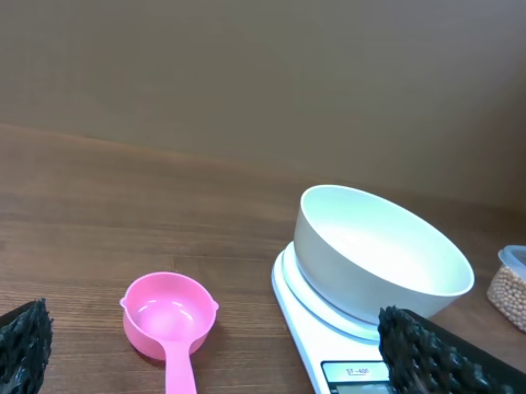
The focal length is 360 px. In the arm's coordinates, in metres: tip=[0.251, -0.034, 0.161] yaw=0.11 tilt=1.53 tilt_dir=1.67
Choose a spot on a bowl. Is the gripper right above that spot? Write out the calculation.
Bowl: at (380, 262)
Spot straight below the gripper: below the image
Offset right in the image ≈ 0.220 m
Offset up in the image ≈ 0.253 m
Image right, in the arm's axes = (cos(yaw), sin(yaw)) = (cos(0.11), sin(0.11)) = (0.994, 0.110)
Image up, in the arm's axes = (-sin(yaw), cos(yaw)) = (-0.110, 0.994)
Move = offset right * image right + offset up * image up = 0.220 * (0.994, 0.110) + 0.253 * (-0.110, 0.994) = (0.191, 0.276) m
Target = tip + move = (0.251, -0.034) + (0.191, 0.276) = (0.442, 0.242) m
Length of the move = sqrt(0.191^2 + 0.276^2) = 0.336 m
Lined up (within 0.02 m)? 0.336 >= 0.02, so no
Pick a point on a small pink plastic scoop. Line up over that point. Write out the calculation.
Small pink plastic scoop: at (169, 304)
Spot straight below the gripper: below the image
Offset right in the image ≈ -0.006 m
Offset up in the image ≈ 0.162 m
Image right, in the arm's axes = (cos(yaw), sin(yaw)) = (cos(0.11), sin(0.11)) = (0.994, 0.110)
Image up, in the arm's axes = (-sin(yaw), cos(yaw)) = (-0.110, 0.994)
Move = offset right * image right + offset up * image up = -0.006 * (0.994, 0.110) + 0.162 * (-0.110, 0.994) = (-0.024, 0.160) m
Target = tip + move = (0.251, -0.034) + (-0.024, 0.160) = (0.227, 0.126) m
Length of the move = sqrt((-0.024)^2 + 0.160^2) = 0.162 m
Lined up before moving (within 0.02 m)? 0.162 >= 0.02, so no
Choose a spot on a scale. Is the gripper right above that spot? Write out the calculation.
Scale: at (336, 339)
Spot straight below the gripper: below the image
Offset right in the image ≈ 0.144 m
Offset up in the image ≈ 0.147 m
Image right, in the arm's axes = (cos(yaw), sin(yaw)) = (cos(0.11), sin(0.11)) = (0.994, 0.110)
Image up, in the arm's axes = (-sin(yaw), cos(yaw)) = (-0.110, 0.994)
Move = offset right * image right + offset up * image up = 0.144 * (0.994, 0.110) + 0.147 * (-0.110, 0.994) = (0.127, 0.162) m
Target = tip + move = (0.251, -0.034) + (0.127, 0.162) = (0.378, 0.128) m
Length of the move = sqrt(0.127^2 + 0.162^2) = 0.206 m
Lined up (within 0.02 m)? 0.206 >= 0.02, so no
